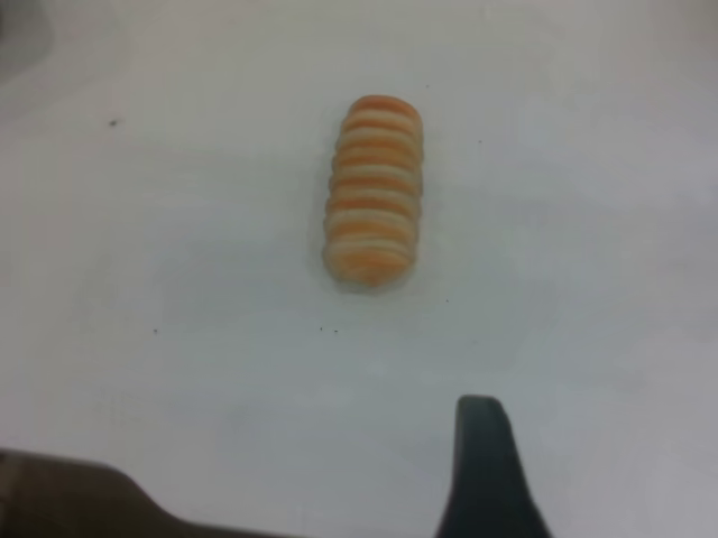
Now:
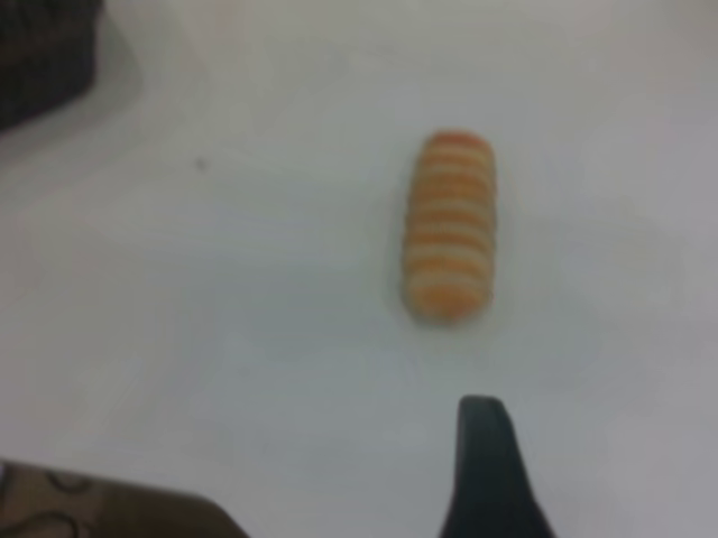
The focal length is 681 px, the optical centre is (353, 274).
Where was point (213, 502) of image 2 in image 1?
[126, 474]
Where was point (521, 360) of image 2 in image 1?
[443, 326]
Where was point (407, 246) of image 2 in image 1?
[332, 210]
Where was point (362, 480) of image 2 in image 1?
[283, 447]
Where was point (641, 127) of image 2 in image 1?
[563, 98]
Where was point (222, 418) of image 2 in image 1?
[137, 388]
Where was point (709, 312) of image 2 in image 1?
[623, 279]
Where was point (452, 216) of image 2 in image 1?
[377, 181]
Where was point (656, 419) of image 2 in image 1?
[572, 382]
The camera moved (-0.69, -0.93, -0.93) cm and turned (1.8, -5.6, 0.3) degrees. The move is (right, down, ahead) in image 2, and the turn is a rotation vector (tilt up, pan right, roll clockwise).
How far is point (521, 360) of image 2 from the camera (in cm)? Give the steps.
In image 1: (443, 326)
Lens distortion: small
With the camera's turn undone = (443, 326) rotated by (-1.8, 5.6, -0.3) degrees = (513, 348)
Disparity in y = 348 - 360 = -12 px
Pixels from centre = 348 - 274 = 74 px
Depth = (focal length * move down - pixels from centre * move ahead) / disparity = (681 * (-0.93) - 74 * (-0.93)) / (-12) = (-633.33 - (-68.82)) / (-12) = -564.51 / (-12) = 47.0 cm
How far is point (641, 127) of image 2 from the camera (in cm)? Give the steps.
In image 1: (563, 98)
Lens distortion: small
With the camera's turn undone = (563, 98) rotated by (-1.8, 5.6, -0.3) degrees = (636, 113)
Disparity in y = 113 - 127 = -14 px
Pixels from centre = 113 - 274 = -161 px
Depth = (focal length * move down - pixels from centre * move ahead) / disparity = (681 * (-0.93) - (-161) * (-0.93)) / (-14) = (-633.33 - 149.73) / (-14) = -783.06 / (-14) = 55.9 cm
